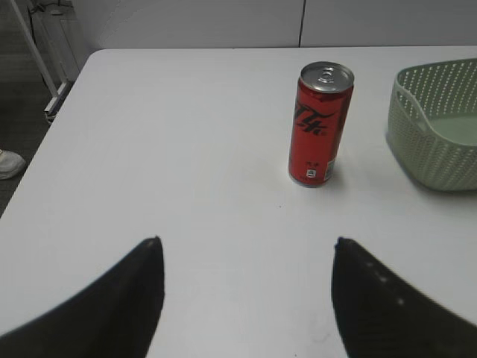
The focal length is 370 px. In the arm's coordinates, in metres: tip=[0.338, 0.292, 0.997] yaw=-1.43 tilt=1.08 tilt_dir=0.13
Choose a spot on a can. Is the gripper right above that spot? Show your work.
Can: at (325, 82)
Spot straight below the gripper: below the image
Offset right in the image ≈ 0.080 m
Offset up in the image ≈ 0.238 m
Image right, in the arm's axes = (cos(yaw), sin(yaw)) = (cos(-1.43), sin(-1.43)) = (0.140, -0.990)
Image up, in the arm's axes = (-sin(yaw), cos(yaw)) = (0.990, 0.140)
Move = offset right × image right + offset up × image up = 0.080 × (0.140, -0.990) + 0.238 × (0.990, 0.140) = (0.247, -0.046) m
New position = tip + move = (0.338, 0.292) + (0.247, -0.046) = (0.585, 0.246) m
Length of the move = √(0.247² + (-0.046)²) = 0.251 m
Lined up (within 0.02 m)? 0.251 ≥ 0.02, so no
